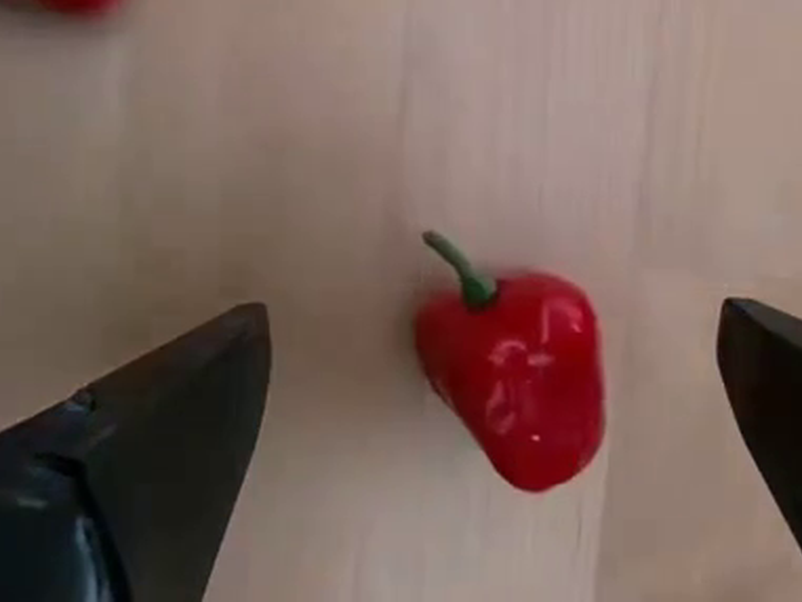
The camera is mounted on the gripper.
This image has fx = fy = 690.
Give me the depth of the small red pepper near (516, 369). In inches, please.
Close to 4 in.
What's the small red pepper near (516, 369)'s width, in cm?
About 3 cm.
